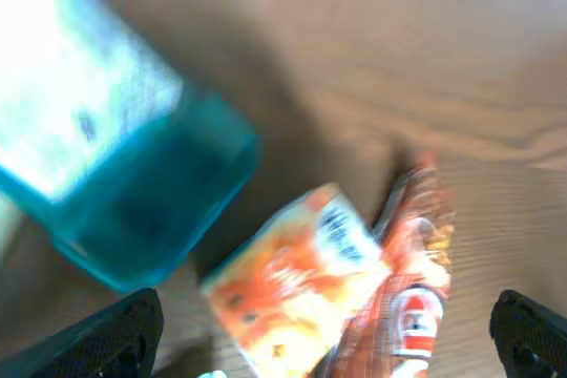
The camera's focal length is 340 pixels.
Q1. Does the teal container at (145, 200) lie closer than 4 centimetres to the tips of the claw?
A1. no

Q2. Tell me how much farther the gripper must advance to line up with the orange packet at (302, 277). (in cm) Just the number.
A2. 3.6

